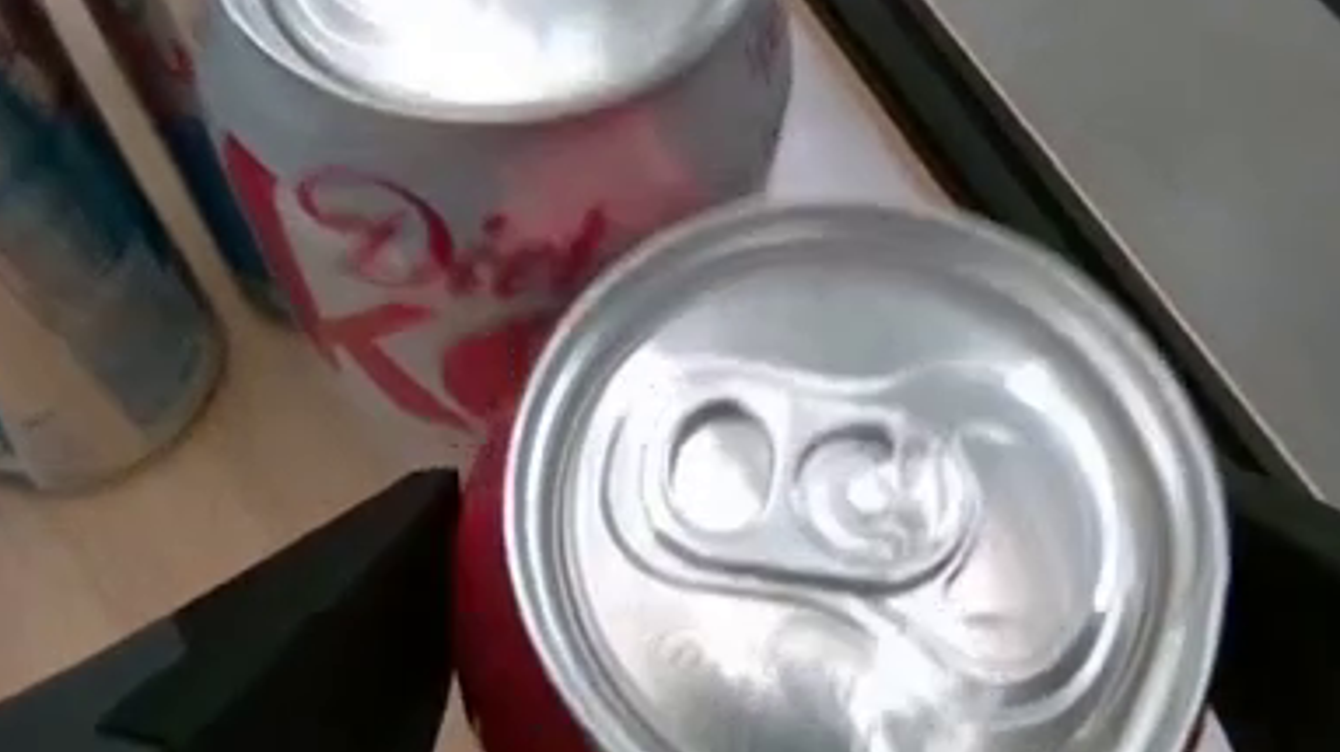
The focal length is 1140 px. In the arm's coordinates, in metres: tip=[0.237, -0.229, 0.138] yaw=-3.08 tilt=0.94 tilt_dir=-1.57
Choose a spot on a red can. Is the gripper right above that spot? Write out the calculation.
Red can: pixel (837, 540)
Going straight down, the gripper lands at: (809, 538)
Gap right in the picture ≈ -0.002 m
Gap up in the picture ≈ -0.011 m
Picture right, in the arm's axes = (cos(yaw), sin(yaw)) = (cos(-3.08), sin(-3.08)) = (-0.998, -0.062)
Picture up, in the arm's axes = (-sin(yaw), cos(yaw)) = (0.062, -0.998)
Move = gap right × picture right + gap up × picture up = -0.002 × (-0.998, -0.062) + (-0.011) × (0.062, -0.998) = (0.001, 0.011) m
Goal = tip + move = (0.237, -0.229) + (0.001, 0.011) = (0.238, -0.218) m
Length of the move = √(0.001² + 0.011²) = 0.011 m
Lined up (within 0.02 m)? 0.011 < 0.02, so yes
